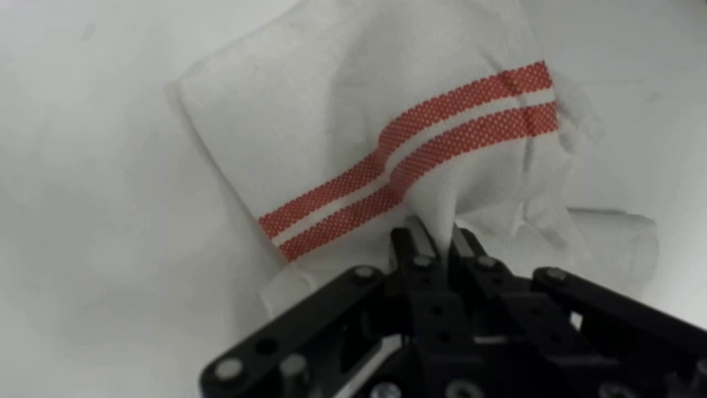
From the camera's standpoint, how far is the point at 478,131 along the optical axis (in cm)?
15.9

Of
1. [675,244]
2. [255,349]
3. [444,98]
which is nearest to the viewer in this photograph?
[255,349]

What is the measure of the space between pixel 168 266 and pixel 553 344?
16.0 centimetres

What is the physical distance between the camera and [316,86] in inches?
6.83

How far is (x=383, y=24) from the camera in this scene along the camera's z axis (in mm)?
166

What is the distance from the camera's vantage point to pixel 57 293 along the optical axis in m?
0.179

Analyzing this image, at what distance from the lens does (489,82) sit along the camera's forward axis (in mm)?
161

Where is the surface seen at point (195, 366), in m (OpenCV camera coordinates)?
(-0.076, 0.079, 0.192)

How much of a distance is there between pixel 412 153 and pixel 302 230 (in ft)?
0.199

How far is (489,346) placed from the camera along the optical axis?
0.312 feet

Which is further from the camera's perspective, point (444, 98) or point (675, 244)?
point (675, 244)

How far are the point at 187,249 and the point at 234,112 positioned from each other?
66 mm

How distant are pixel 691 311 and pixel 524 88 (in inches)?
6.61

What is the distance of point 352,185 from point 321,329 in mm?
93

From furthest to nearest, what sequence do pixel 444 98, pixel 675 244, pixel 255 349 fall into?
pixel 675 244
pixel 444 98
pixel 255 349

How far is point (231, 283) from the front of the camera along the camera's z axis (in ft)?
0.619

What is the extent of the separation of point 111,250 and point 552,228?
0.198m

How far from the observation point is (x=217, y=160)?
0.581 feet

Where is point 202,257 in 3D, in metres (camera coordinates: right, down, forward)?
(-0.070, 0.026, 0.185)

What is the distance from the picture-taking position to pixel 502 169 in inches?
6.44

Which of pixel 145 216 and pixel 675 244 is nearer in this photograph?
pixel 145 216

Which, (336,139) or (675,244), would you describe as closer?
(336,139)

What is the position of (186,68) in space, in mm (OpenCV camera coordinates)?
(-72, -57, 173)
